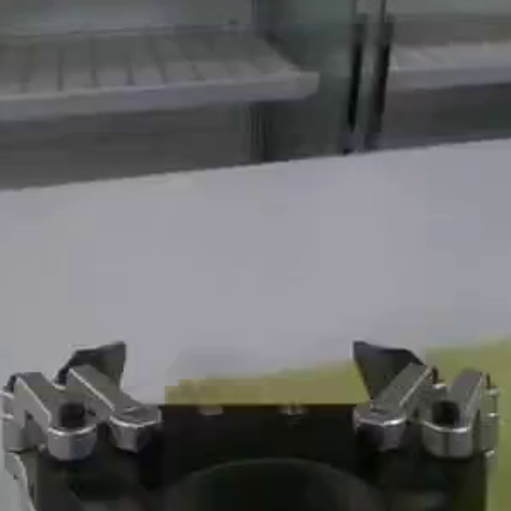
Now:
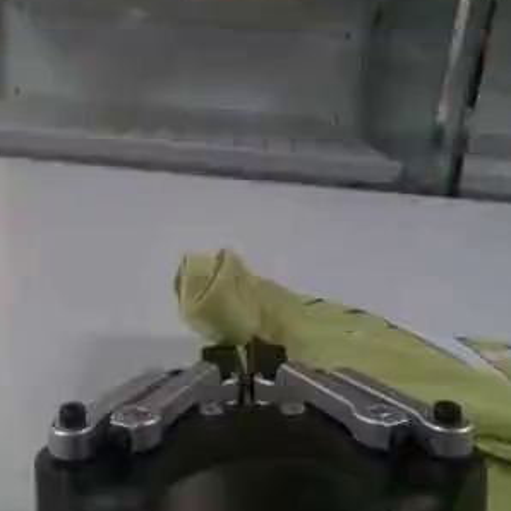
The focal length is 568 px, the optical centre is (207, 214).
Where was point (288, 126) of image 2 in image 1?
[182, 40]
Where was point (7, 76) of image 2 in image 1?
out of view
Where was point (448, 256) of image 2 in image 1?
[467, 273]
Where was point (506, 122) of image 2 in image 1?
out of view
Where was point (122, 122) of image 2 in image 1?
out of view
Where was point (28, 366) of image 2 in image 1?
out of view
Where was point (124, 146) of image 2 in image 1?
out of view
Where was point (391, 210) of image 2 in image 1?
[364, 191]
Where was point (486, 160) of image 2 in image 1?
[402, 51]
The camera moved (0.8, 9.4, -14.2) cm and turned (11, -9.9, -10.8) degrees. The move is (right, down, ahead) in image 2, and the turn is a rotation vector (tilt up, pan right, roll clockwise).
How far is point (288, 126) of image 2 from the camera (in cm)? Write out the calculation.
In image 1: (182, 40)
Lens distortion: small
Without the rotation = (182, 40) rotated by (-11, 9.9, 10.8) degrees = (302, 160)
Parallax in y = 160 - 126 = 34 px
Pixels from centre = 160 - 214 = -54 px
Depth = (focal length * move down - pixels from centre * move ahead) / parallax = (568 * 9.4 - (-54) * (-14.2)) / 34 = (5339.2 - 766.8) / 34 = 4572.4 / 34 = 134.5 cm
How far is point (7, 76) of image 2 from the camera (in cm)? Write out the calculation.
In image 1: out of view, so can't triangulate
Estimated depth ≈ 138.2 cm
